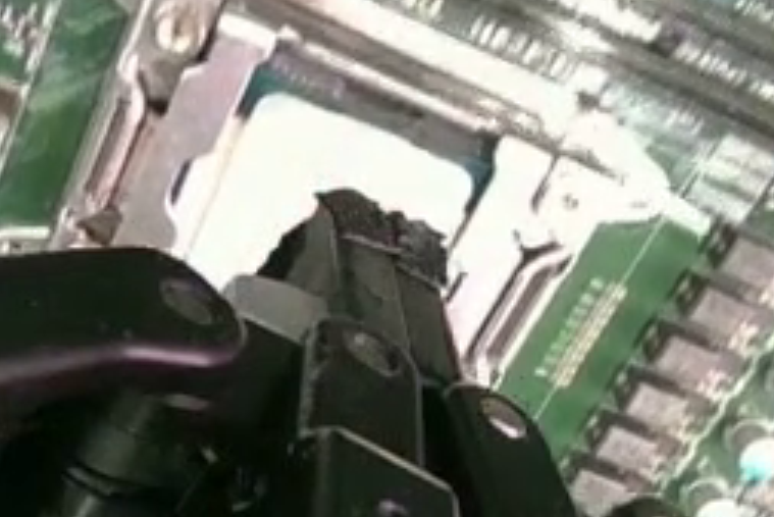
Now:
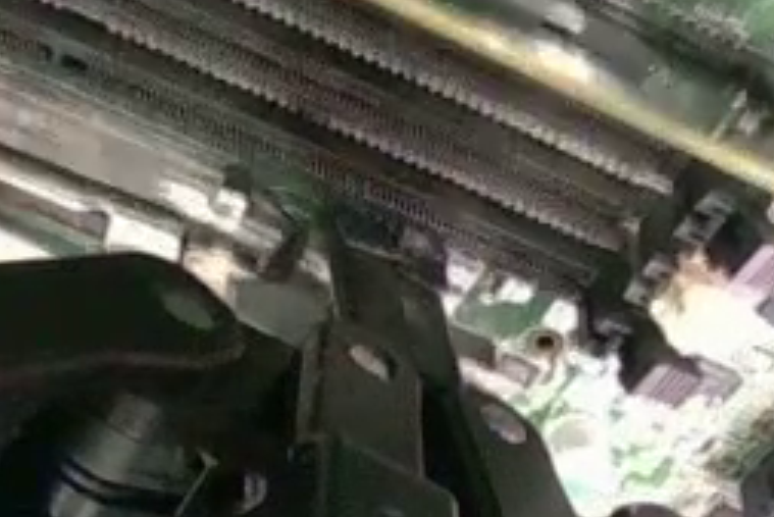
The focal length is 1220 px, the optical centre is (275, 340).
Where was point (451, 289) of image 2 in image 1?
[744, 196]
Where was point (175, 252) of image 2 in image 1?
[549, 161]
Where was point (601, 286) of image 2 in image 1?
out of view
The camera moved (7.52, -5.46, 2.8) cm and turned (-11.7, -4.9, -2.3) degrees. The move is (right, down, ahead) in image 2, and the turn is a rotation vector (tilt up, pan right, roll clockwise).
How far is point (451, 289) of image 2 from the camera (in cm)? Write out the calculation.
Match in image 1: (744, 196)
Lens distortion: small
Corrected for the turn = (744, 196) rotated by (11.7, 4.9, 2.3) degrees = (905, -54)
Disparity in x = 905 - 451 = 454 px
Pixels from centre = 905 - 275 = 630 px
Depth = (focal length * move right - pixels from centre * move ahead) / disparity = (1220 * 7.52 - 630 * 2.8) / 454 = (9174.4 - 1764) / 454 = 7410.4 / 454 = 16.3 cm
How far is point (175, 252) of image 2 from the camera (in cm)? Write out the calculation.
Match in image 1: (549, 161)
Lens distortion: small
Corrected for the turn = (549, 161) rotated by (11.7, 4.9, 2.3) degrees = (692, -99)
Disparity in x = 692 - 175 = 517 px
Pixels from centre = 692 - 275 = 417 px
Depth = (focal length * move right - pixels from centre * move ahead) / disparity = (1220 * 7.52 - 417 * 2.8) / 517 = (9174.4 - 1167.6) / 517 = 8006.8 / 517 = 15.5 cm
